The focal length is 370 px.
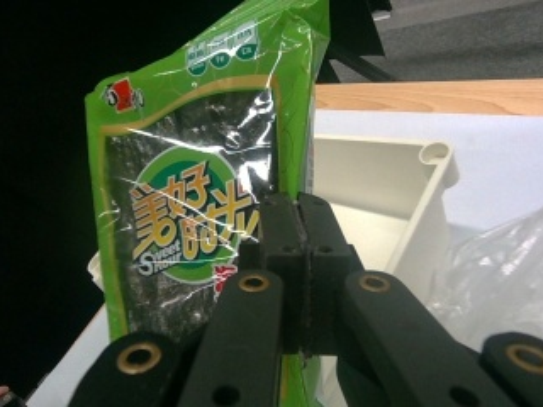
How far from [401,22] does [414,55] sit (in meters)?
0.277

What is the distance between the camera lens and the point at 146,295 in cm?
14.9

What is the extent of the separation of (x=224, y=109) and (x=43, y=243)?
1123 mm

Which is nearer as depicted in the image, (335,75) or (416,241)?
(416,241)

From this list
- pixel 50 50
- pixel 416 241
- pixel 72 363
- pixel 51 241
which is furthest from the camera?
pixel 51 241

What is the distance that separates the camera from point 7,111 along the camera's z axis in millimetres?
928

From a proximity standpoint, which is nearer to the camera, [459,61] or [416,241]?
[416,241]

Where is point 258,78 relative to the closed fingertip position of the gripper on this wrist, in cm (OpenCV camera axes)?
(-1.0, -5.1, 1.8)

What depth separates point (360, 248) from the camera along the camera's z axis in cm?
30.4

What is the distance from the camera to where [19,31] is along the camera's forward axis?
900 millimetres

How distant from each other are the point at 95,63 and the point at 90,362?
2.970ft

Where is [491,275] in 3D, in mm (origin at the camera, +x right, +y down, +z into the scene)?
(84, 28, 143)

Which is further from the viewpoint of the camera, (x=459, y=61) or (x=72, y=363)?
(x=459, y=61)

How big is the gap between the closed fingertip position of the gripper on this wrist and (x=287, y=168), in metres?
0.023

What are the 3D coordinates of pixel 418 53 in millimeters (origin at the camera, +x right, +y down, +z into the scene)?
(577, -591, 1462)

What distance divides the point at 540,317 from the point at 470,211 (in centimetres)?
13.8

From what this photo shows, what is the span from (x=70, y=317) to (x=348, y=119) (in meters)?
1.097

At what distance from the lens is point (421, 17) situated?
5.188 feet

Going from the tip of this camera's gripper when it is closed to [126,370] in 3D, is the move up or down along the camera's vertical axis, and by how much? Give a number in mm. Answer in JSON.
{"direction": "down", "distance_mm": 18}

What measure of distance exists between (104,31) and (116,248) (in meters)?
1.085

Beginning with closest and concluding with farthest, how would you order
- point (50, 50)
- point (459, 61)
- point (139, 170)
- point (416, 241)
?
point (139, 170) < point (416, 241) < point (50, 50) < point (459, 61)

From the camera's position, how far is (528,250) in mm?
139

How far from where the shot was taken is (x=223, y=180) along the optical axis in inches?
5.41

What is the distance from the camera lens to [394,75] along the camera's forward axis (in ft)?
4.802

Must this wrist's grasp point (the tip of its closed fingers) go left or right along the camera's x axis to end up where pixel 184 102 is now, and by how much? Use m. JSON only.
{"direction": "left", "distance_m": 0.040}

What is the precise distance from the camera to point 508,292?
143 millimetres

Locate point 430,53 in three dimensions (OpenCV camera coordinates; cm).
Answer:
(60.8, -57.6, 142.6)
